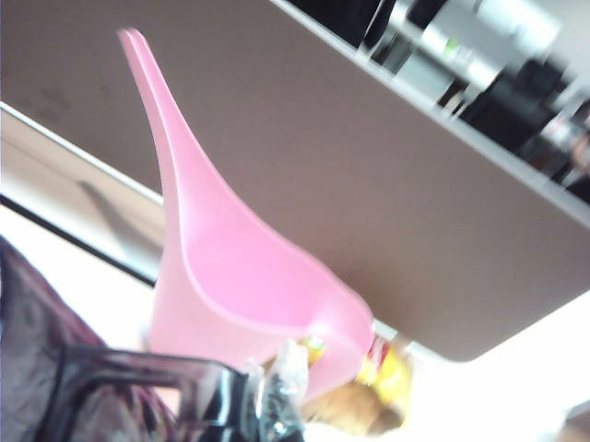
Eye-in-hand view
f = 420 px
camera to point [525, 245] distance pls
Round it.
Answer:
51 centimetres
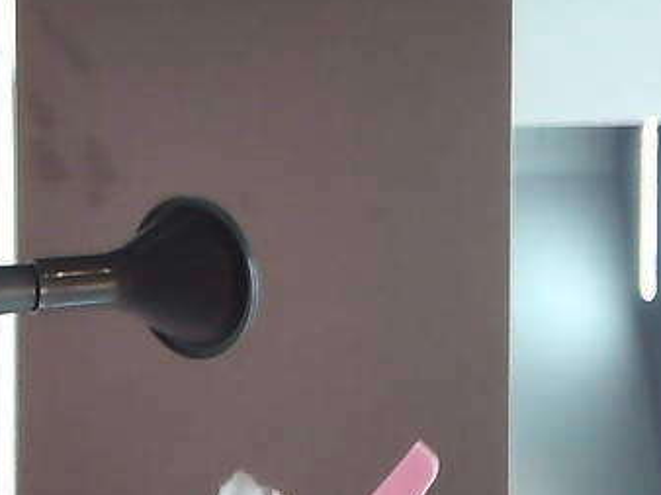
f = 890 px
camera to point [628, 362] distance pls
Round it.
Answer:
409 centimetres
